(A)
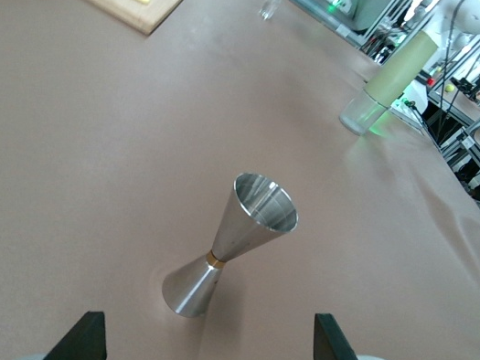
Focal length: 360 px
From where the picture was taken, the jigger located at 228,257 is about 239 mm away.
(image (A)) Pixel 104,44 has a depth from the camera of 482 mm.
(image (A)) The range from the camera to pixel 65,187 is 287 mm.
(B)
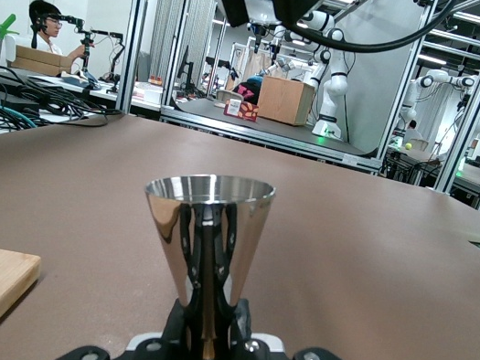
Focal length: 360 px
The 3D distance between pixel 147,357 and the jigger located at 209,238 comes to 44 mm.
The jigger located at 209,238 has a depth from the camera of 108 mm.
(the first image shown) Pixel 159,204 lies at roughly 332 mm from the camera.
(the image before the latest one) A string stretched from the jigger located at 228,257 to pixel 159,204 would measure 119 mm.
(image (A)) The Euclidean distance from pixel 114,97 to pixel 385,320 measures 400 mm.
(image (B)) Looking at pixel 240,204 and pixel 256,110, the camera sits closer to pixel 240,204.
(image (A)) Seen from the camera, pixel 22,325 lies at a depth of 203 mm.
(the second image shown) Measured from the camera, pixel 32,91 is 952 mm away.
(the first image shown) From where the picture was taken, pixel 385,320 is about 396 mm away.
